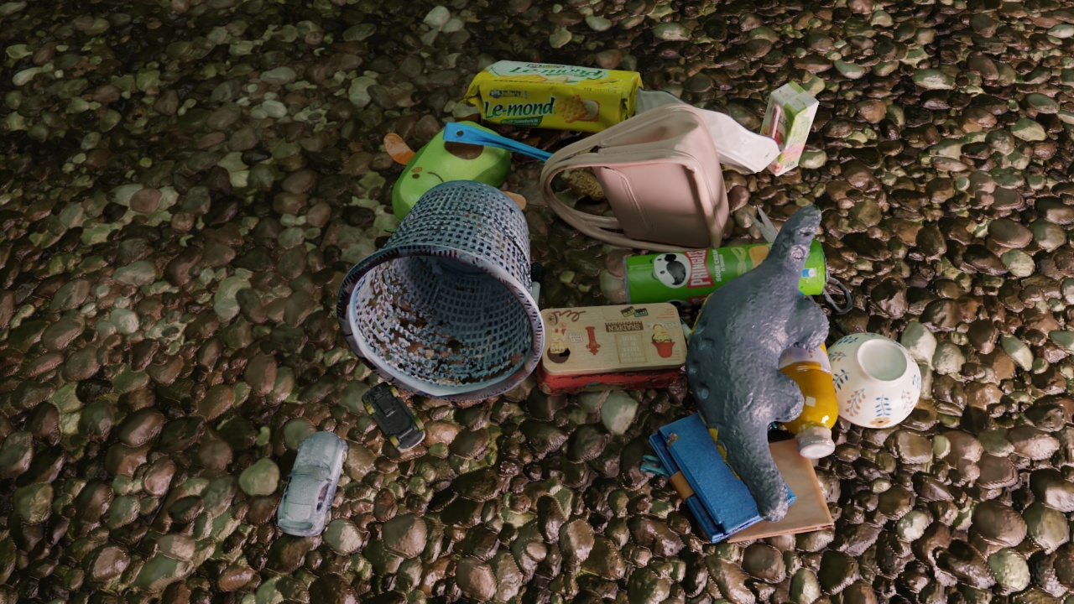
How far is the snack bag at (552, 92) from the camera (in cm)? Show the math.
Endpoints: (467, 89), (635, 104)
Real span ≈ 24.0 cm
Apparent span = √((635 - 467)² + (104 - 89)²) = 169 px
Focal length ≈ 770 px
Depth = focal length · real span / apparent span = 770 · 24.0 / 169 = 109.3 cm
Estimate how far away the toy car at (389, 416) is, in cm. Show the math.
Endpoints: (371, 387), (416, 445)
Real span ≈ 8.5 cm
Apparent span = √((416 - 371)² + (445 - 387)²) = 73 px
Depth = focal length · real span / apparent span = 770 · 8.5 / 73 = 89.7 cm
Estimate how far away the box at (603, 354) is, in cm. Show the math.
Endpoints: (542, 353), (687, 345)
Real span ≈ 17.0 cm
Apparent span = √((687 - 542)² + (353 - 345)²) = 145 px
Depth = focal length · real span / apparent span = 770 · 17.0 / 145 = 90.3 cm
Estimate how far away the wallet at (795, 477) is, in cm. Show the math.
Endpoints: (794, 438), (727, 541)
Real span ≈ 13.3 cm
Apparent span = √((794 - 727)² + (541 - 438)²) = 123 px
Depth = focal length · real span / apparent span = 770 · 13.3 / 123 = 83.3 cm
